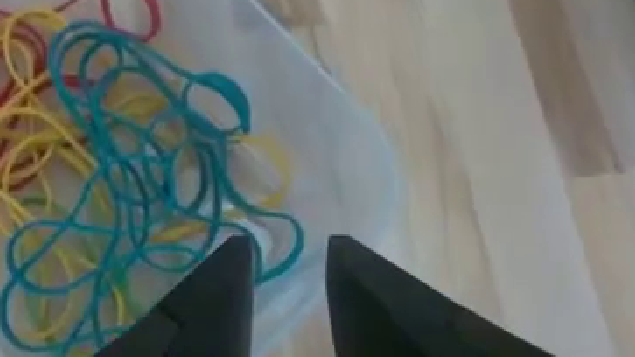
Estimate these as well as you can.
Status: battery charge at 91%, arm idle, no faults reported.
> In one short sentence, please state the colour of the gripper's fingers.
The gripper's fingers are black.
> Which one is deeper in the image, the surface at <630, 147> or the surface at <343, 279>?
The surface at <630, 147>.
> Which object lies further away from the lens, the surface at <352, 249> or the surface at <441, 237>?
The surface at <441, 237>.
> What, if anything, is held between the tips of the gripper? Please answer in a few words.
Nothing appears to be held.
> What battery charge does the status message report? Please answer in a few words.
91%
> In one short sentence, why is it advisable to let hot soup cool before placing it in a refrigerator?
Hot soup can warm the refrigerator's interior and the other food stored there.
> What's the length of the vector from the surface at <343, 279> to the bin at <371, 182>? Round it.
6 in.
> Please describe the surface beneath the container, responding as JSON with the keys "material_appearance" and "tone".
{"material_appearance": "wood", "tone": "light brown"}
